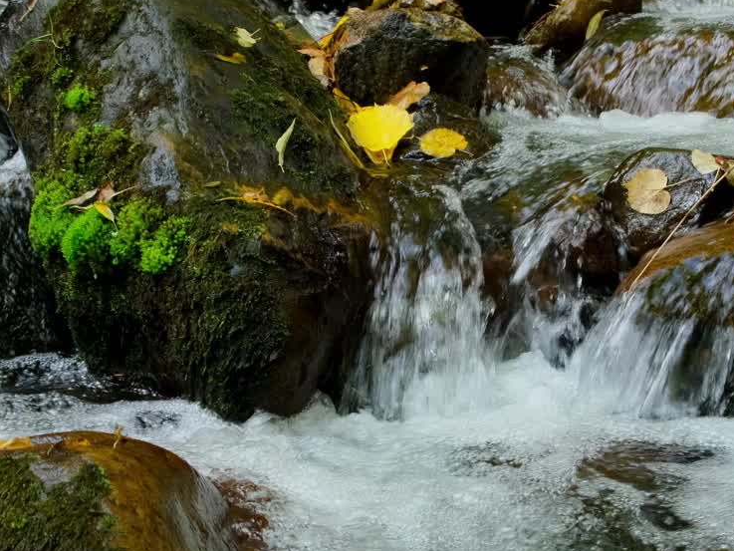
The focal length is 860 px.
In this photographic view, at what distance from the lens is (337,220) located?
3622mm

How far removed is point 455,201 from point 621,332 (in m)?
1.13

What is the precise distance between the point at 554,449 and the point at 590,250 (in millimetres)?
1106

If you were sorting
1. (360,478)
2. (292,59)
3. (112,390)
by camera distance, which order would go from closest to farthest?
(360,478) < (112,390) < (292,59)

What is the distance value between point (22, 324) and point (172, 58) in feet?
4.81

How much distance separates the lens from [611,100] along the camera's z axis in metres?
6.21

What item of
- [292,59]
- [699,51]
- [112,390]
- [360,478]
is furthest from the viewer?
[699,51]

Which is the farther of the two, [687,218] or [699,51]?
[699,51]

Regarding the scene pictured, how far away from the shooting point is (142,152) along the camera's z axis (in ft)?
11.3

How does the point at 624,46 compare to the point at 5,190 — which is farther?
the point at 624,46

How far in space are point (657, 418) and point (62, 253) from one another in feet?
8.02

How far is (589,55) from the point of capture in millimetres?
6591

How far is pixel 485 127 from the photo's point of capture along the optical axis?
205 inches

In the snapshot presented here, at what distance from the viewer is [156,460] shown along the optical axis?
2325 millimetres

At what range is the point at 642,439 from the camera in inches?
125

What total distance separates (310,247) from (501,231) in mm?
1182

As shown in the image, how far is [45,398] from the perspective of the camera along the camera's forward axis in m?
3.67

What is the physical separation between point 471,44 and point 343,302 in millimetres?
2442

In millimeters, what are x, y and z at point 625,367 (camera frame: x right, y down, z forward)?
(1067, 377, 3480)

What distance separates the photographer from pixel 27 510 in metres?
2.00

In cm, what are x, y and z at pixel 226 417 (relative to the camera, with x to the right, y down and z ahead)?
(-54, 55, 334)

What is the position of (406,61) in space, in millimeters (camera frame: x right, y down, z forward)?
(239, -1264, 5116)

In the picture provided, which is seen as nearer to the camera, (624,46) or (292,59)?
(292,59)
